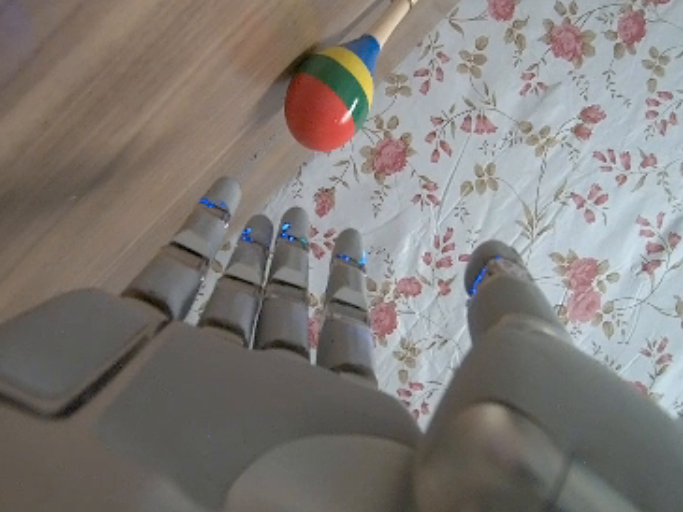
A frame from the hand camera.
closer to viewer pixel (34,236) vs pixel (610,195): Pixel (34,236).
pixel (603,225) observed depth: 71 cm.
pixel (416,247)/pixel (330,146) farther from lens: Pixel (416,247).
